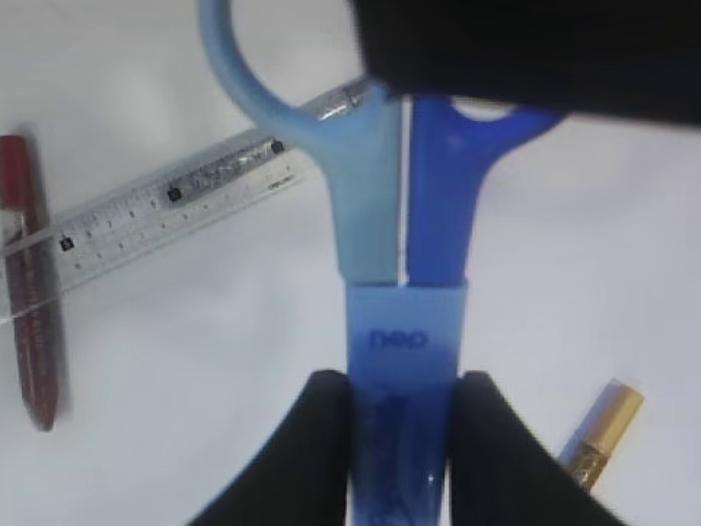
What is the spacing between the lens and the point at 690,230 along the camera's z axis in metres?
0.334

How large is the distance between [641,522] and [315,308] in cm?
17.7

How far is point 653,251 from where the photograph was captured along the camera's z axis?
0.333 metres

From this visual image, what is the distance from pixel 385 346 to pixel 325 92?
0.823 feet

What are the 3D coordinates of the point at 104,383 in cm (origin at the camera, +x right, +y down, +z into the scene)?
(-10.9, 5.3, 32.8)

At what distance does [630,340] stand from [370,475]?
252mm

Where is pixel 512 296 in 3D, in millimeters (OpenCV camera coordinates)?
(75, 16, 331)

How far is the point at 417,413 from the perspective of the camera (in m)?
0.108

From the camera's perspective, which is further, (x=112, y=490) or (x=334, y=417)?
(x=112, y=490)

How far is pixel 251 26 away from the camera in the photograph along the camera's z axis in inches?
13.39

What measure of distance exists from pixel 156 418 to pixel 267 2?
0.199 meters

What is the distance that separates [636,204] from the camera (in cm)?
33.4

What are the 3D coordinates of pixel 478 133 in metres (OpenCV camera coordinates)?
(0.017, -0.018, 0.095)

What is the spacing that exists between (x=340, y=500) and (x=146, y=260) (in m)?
0.250

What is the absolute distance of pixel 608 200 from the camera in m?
0.335

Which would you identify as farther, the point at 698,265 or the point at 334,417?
the point at 698,265

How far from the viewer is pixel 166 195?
0.333 metres

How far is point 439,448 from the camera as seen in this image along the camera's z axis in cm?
11.1

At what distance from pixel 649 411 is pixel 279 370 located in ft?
0.560

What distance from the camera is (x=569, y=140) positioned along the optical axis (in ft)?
1.104
